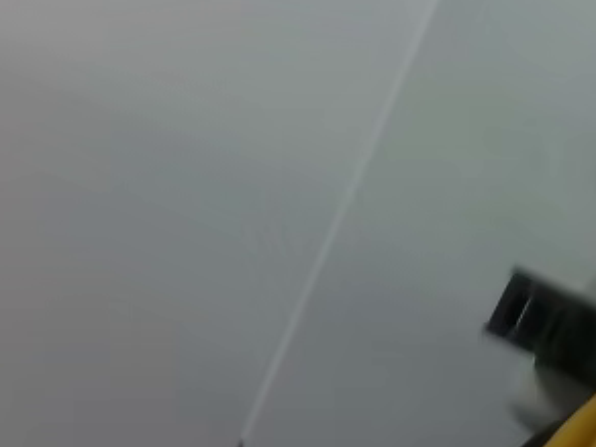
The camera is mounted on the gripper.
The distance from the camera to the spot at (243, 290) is 92.3 cm.
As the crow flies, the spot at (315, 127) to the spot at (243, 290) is 13.2 cm.
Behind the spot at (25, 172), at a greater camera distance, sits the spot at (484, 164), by 17.4 cm.
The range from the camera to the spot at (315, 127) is 92.3 cm.
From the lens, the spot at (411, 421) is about 105.8 cm away.
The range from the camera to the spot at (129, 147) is 90.9 cm.
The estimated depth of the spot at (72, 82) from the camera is 90.5 cm.
